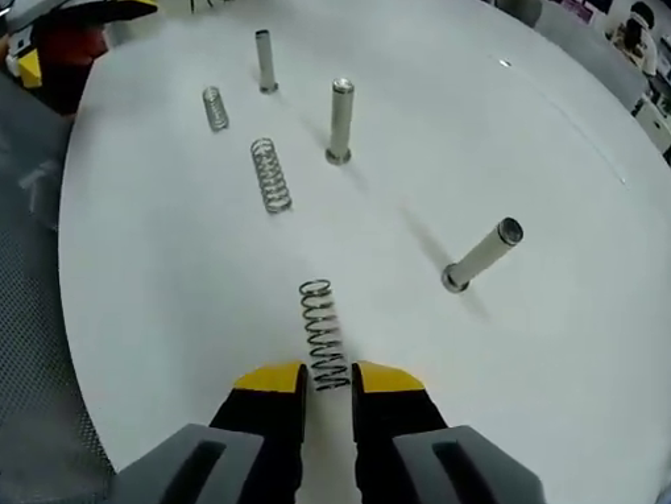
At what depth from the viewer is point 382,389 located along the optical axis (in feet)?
0.283

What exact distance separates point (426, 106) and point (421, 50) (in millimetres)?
141

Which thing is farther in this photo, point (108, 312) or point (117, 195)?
point (117, 195)

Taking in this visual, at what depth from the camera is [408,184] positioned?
17.3 cm

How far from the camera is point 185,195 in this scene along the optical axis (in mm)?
160

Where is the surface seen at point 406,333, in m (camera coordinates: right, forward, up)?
(0.036, 0.132, -0.040)

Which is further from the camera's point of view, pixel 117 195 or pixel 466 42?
pixel 466 42

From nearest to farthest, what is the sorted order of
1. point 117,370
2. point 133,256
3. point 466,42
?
point 117,370 → point 133,256 → point 466,42

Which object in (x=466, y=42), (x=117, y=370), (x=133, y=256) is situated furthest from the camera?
(x=466, y=42)

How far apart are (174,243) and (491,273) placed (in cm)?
18.8

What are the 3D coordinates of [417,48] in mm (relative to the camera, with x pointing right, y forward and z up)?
(109, 278, 258)

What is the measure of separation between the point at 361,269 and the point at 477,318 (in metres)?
0.071

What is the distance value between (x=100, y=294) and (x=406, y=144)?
232mm

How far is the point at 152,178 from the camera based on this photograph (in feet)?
0.544

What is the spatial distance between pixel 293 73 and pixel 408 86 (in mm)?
111

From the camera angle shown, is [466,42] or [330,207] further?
[466,42]

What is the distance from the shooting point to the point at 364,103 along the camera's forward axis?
0.684 ft

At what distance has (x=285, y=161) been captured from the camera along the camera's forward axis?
0.175 m

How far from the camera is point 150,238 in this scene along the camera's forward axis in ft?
0.478

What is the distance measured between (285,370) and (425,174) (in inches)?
5.80

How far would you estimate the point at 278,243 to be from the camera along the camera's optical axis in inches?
5.88

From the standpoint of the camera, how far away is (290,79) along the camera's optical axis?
222mm

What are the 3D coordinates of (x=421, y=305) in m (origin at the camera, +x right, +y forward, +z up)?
(0.045, 0.139, -0.028)
